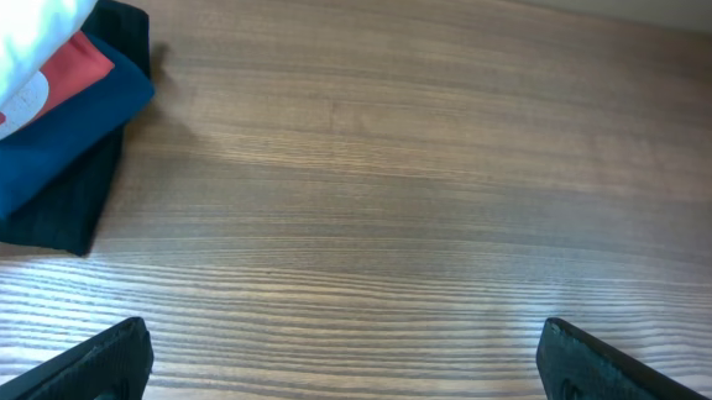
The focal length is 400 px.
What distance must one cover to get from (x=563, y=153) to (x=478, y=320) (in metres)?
0.278

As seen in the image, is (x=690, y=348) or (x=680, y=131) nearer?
(x=690, y=348)

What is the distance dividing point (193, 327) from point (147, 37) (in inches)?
12.75

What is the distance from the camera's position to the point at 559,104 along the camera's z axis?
1.942 feet

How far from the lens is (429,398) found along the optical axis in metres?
0.363

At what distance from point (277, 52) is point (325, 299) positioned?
0.326m

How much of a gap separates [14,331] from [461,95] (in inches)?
21.49

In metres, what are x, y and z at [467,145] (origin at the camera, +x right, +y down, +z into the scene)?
(0.143, -0.070, 0.515)

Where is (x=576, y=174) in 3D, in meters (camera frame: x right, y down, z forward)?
(0.292, -0.034, 0.533)

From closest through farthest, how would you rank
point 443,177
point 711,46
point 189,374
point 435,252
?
point 189,374, point 435,252, point 443,177, point 711,46

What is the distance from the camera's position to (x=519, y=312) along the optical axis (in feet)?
1.382

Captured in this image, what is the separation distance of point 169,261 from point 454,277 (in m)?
0.282

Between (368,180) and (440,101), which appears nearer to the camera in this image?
(368,180)

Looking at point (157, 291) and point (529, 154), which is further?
point (529, 154)

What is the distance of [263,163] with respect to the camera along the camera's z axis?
1.435 ft

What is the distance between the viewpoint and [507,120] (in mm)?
553

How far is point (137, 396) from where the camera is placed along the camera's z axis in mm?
90

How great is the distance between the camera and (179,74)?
469 millimetres

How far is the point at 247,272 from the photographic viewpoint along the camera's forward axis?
37.9 cm

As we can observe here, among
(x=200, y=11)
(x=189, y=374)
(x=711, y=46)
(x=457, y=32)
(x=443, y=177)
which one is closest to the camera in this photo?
(x=189, y=374)

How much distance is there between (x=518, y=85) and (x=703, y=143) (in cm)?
31.3

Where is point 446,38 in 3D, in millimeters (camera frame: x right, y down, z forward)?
(138, -245, 606)

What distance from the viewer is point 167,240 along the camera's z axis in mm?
377
